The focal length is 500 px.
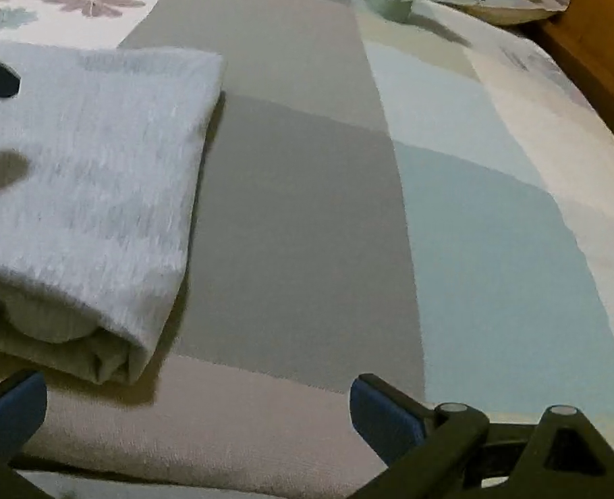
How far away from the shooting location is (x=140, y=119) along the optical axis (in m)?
0.284

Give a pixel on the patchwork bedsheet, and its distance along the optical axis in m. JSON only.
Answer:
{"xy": [453, 203], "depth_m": 0.369}

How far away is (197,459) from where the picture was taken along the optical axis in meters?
0.185

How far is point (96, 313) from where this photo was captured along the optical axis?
0.169 metres

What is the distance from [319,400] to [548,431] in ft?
0.484

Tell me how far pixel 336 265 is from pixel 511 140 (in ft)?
1.081

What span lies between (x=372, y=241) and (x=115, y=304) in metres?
0.173

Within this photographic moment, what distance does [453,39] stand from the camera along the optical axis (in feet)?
2.403

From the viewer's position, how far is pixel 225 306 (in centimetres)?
23.9

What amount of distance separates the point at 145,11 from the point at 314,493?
1.591 ft

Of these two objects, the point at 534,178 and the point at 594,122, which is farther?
the point at 594,122

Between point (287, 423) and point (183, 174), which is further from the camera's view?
point (183, 174)

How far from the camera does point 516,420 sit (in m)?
0.245

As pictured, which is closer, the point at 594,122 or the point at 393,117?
the point at 393,117

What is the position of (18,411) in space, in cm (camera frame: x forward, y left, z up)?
(9.7, 6.5, -3.8)

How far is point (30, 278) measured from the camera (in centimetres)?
16.2

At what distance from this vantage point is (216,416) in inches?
7.83

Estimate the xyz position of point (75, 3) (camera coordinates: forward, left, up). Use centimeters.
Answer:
(45.3, 23.6, 27.0)
